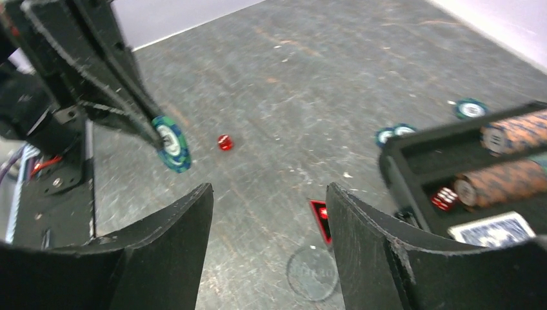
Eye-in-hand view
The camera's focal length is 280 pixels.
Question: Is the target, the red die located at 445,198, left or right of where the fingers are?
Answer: My answer: right.

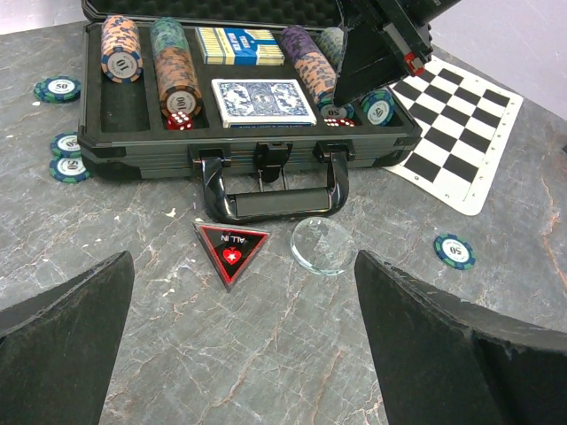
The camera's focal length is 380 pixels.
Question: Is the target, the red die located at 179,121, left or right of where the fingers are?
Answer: My answer: left.

